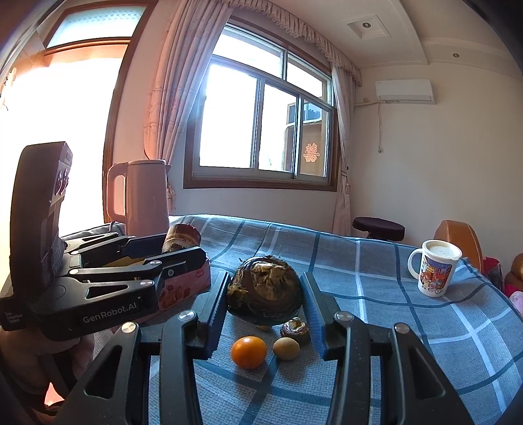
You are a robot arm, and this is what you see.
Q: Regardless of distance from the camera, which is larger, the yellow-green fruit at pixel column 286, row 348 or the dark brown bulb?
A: The dark brown bulb
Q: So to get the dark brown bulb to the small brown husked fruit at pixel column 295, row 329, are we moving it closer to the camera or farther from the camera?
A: Farther
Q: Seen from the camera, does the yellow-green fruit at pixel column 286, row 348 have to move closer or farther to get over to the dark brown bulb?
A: Closer
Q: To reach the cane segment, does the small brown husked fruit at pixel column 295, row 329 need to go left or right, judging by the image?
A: Left
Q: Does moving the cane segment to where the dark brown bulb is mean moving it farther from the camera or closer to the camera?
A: Closer
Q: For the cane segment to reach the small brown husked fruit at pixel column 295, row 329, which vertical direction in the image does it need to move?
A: Down
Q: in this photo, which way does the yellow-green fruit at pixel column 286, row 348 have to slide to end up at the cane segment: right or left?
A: Left
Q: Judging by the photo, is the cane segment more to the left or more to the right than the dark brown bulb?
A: Left
